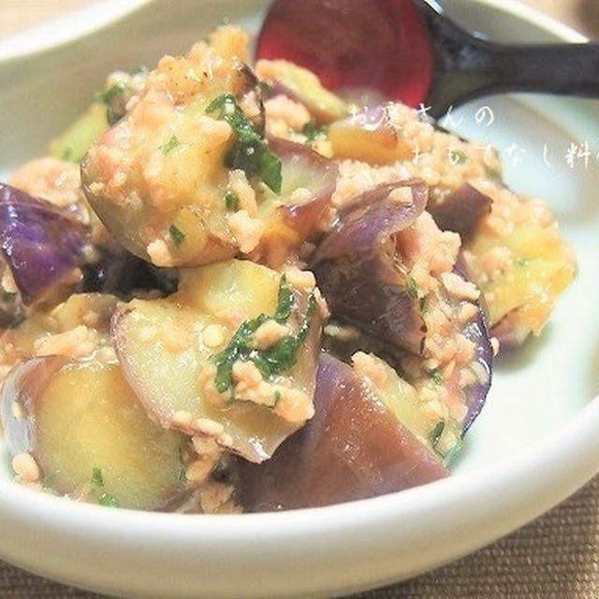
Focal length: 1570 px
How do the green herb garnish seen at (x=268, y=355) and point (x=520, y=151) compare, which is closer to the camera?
the green herb garnish seen at (x=268, y=355)
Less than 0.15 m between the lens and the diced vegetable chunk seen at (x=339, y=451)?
no
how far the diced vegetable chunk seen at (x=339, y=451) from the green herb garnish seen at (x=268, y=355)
0.022 m
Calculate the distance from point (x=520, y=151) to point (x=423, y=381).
0.104 m
